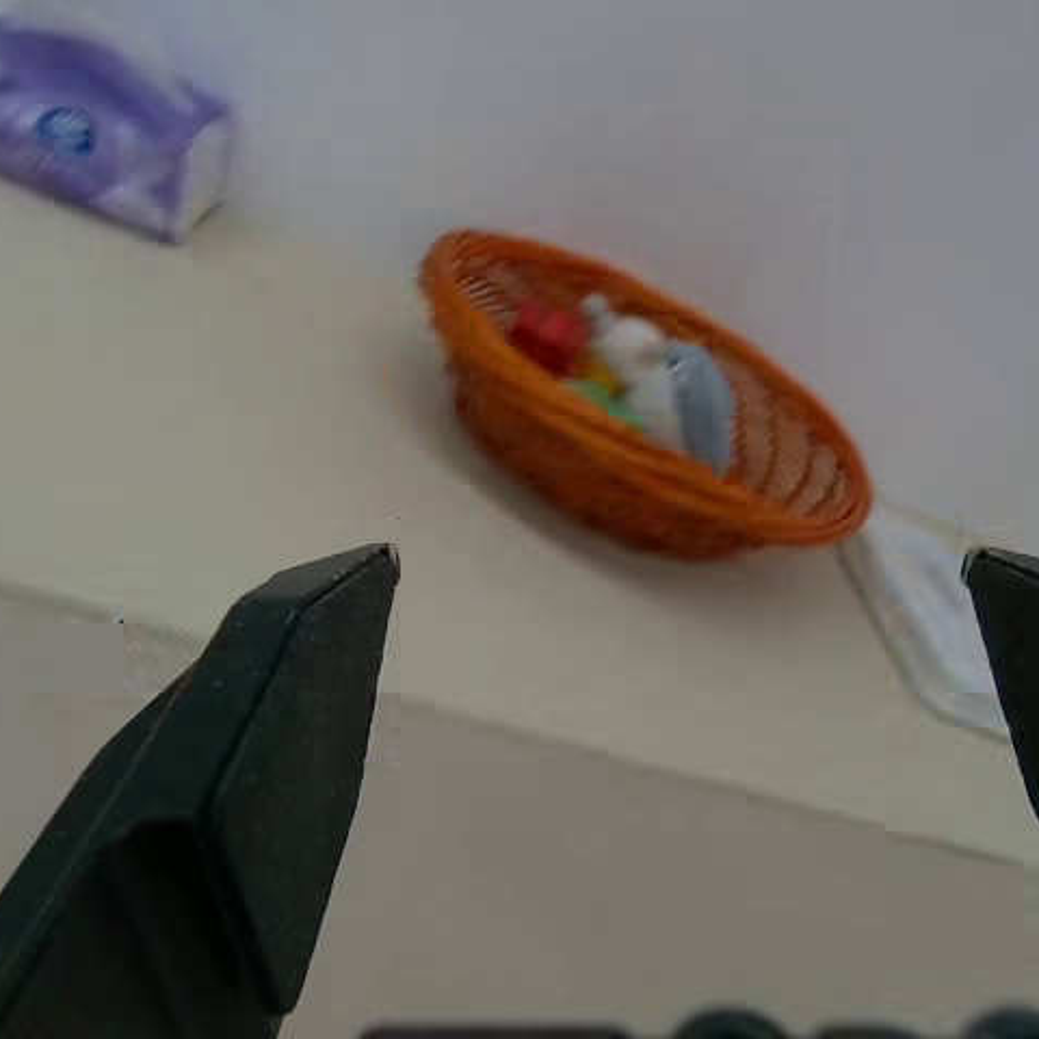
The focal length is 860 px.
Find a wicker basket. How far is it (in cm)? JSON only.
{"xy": [797, 488], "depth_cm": 53.7}
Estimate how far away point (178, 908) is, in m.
0.060
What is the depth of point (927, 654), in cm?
47.2
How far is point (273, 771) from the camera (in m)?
0.067
